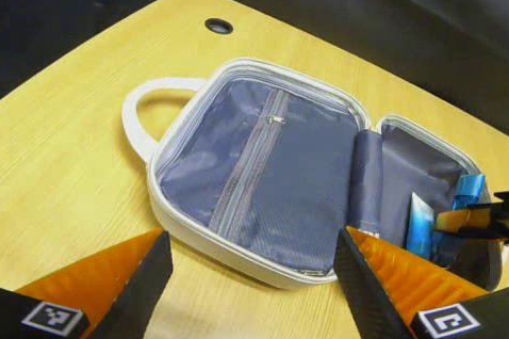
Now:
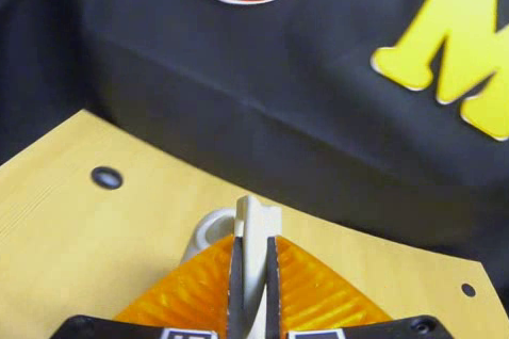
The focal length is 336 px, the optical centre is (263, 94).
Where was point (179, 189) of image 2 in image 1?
[280, 39]
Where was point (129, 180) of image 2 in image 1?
[237, 29]
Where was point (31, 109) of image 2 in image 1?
out of view
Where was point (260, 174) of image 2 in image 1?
[349, 28]
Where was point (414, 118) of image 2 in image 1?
out of view
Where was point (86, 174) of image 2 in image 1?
[200, 23]
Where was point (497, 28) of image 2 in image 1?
out of view
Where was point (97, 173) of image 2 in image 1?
[209, 23]
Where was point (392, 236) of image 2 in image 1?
[467, 108]
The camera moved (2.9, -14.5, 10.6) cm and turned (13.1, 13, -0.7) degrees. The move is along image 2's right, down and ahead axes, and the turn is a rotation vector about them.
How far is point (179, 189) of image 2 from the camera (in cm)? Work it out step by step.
Match in image 1: (280, 39)
Lens distortion: too large to triangulate
Depth ≈ 51.7 cm
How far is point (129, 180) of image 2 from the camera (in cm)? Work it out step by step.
Match in image 1: (237, 29)
Lens distortion: too large to triangulate
Depth ≈ 47.7 cm
